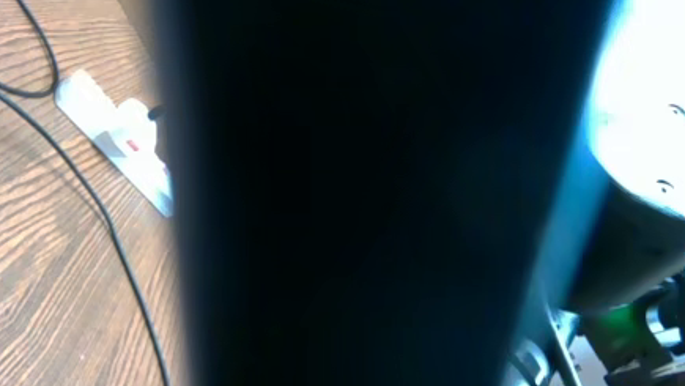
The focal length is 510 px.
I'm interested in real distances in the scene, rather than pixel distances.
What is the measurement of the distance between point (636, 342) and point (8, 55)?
1.768ft

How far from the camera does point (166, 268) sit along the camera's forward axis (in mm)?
570

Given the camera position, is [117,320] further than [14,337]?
Yes

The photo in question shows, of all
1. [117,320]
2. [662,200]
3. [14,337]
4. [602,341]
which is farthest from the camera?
[117,320]

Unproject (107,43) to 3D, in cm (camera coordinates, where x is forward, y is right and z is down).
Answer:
(72.0, -34.4, -22.0)

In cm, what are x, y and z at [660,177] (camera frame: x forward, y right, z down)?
(15.6, 8.9, -0.4)

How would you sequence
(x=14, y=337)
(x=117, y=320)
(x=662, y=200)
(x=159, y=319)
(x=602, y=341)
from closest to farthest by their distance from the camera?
(x=662, y=200), (x=602, y=341), (x=14, y=337), (x=117, y=320), (x=159, y=319)

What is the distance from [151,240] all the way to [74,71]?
0.22 metres

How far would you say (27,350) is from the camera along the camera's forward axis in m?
0.32

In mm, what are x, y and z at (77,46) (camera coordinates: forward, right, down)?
(615, -334, -185)

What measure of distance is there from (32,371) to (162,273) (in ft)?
0.79

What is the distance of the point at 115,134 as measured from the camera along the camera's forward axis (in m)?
0.54

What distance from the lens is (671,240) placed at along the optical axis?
156 mm

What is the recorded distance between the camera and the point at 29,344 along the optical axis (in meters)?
0.33

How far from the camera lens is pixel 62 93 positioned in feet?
1.66

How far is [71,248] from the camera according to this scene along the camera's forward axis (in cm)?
41.9

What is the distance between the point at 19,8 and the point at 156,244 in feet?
0.98

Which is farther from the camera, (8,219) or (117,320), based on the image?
(117,320)

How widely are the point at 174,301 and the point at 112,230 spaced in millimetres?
109

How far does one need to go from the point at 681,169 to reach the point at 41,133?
48.1cm

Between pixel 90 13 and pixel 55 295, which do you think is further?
pixel 90 13

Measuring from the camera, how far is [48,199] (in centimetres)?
41.8

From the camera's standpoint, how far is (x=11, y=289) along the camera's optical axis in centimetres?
33.3
